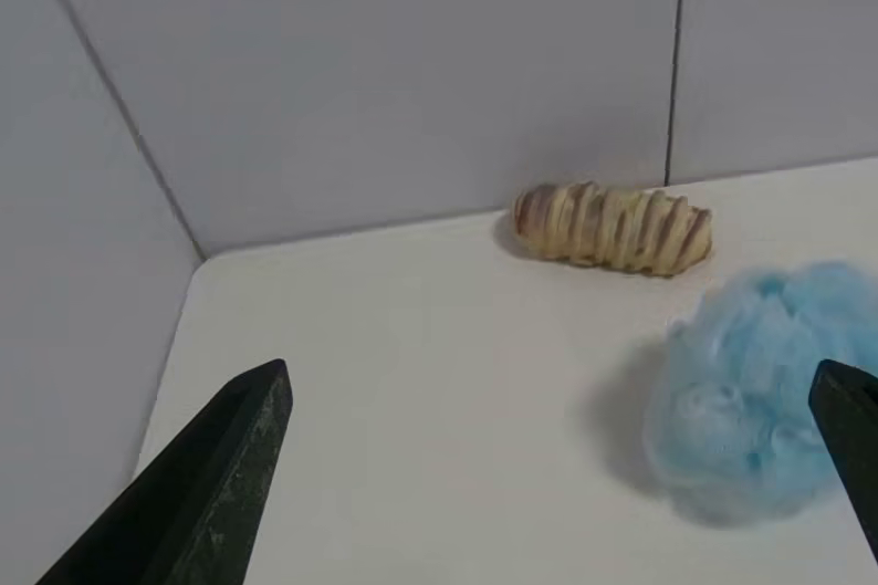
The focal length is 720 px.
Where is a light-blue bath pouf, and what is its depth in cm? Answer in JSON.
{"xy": [781, 393], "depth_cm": 31.7}
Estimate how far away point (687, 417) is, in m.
0.336
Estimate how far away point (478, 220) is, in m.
0.565
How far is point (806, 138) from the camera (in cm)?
54.7
